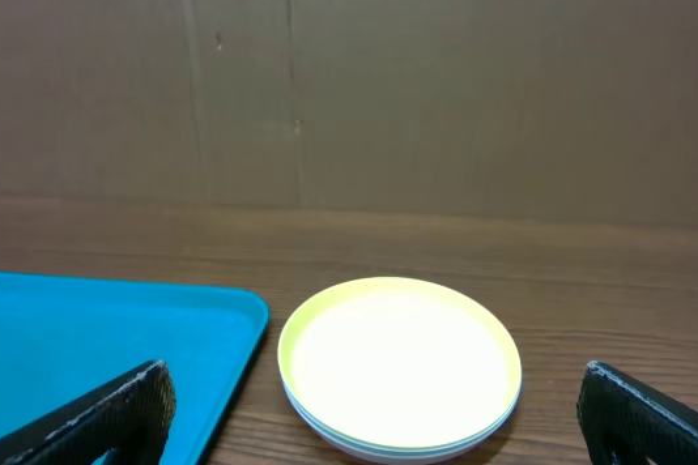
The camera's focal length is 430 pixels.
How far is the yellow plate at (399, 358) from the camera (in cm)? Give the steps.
True span ≈ 17.8 cm
Opposite edges: (279, 356), (521, 369)
Span in the image = sqrt((521 - 279)^2 + (369 - 356)^2) = 242 px
Depth = focal length * true span / span in the image = 430 * 17.8 / 242 = 31.6 cm
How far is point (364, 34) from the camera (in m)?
0.535
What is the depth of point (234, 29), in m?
0.550
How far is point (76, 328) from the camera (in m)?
0.383
